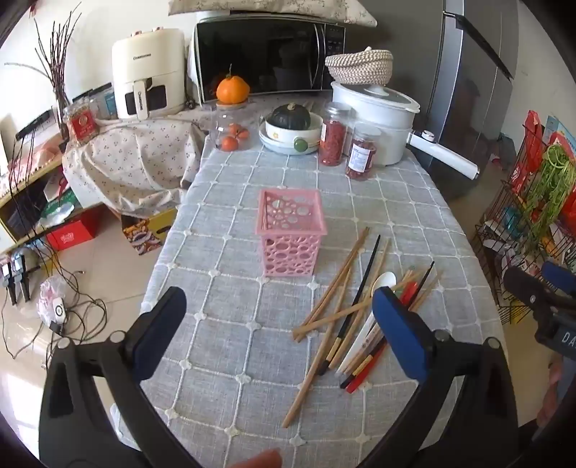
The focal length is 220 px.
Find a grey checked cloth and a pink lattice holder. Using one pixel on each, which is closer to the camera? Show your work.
Grey checked cloth: pixel (223, 387), depth ≈ 19.7 cm
Pink lattice holder: pixel (295, 247), depth ≈ 25.7 cm
Compare the depths: 19.7 < 25.7
Closer to the camera: grey checked cloth
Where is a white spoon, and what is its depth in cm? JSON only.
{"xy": [387, 278], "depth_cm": 28.3}
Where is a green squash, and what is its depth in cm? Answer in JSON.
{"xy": [291, 116], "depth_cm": 48.4}
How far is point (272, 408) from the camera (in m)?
0.182
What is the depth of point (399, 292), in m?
0.272
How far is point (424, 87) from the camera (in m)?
0.469
